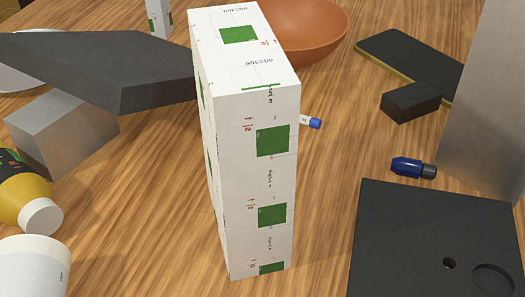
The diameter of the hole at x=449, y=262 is 0.010 meters.
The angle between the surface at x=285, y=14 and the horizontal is 54°.
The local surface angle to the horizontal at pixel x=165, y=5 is 90°.
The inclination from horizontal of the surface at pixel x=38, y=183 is 49°.
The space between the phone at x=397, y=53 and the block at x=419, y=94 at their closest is 0.006 meters.
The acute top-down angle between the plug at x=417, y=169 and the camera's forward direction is 72°.
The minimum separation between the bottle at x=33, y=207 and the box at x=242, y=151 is 0.118 meters.
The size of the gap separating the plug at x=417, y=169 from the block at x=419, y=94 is 0.060 meters.
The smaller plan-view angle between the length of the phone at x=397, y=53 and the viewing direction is 35°.
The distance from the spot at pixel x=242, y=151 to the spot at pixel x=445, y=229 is 0.197 meters.
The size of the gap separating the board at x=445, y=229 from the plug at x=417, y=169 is 0.015 meters.
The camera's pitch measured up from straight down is 48°.
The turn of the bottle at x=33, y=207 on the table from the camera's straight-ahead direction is 47°.
